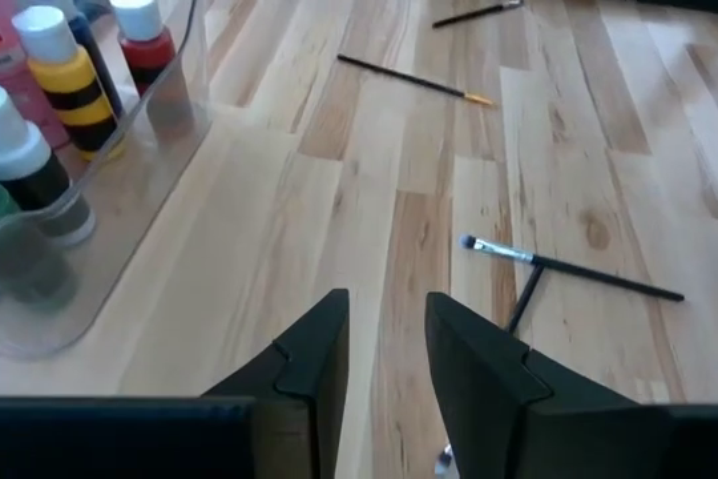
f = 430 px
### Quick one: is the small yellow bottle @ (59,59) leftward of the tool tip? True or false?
true

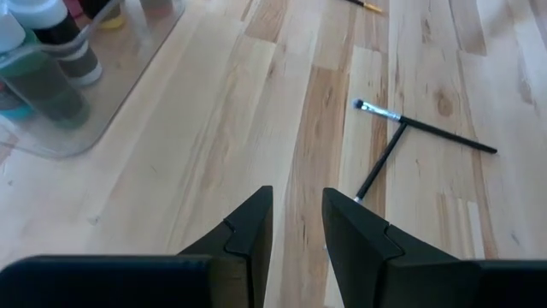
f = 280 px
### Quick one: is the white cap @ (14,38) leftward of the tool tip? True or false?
true

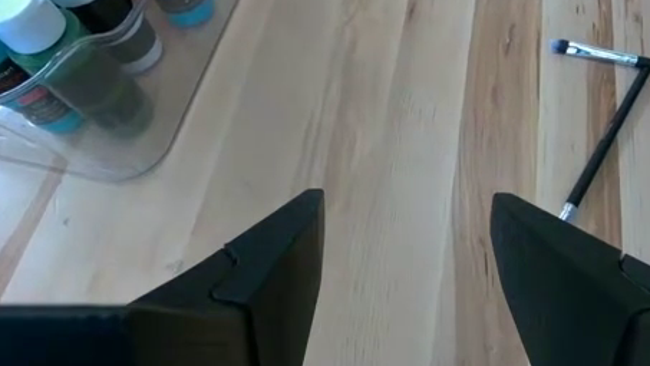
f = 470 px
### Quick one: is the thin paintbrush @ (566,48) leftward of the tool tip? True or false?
false

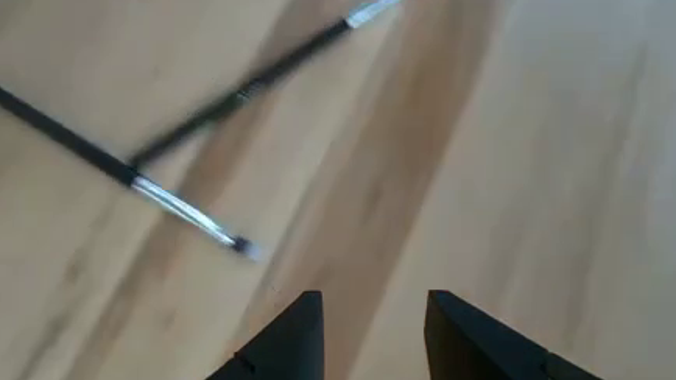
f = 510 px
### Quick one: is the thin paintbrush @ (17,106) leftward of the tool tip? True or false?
true

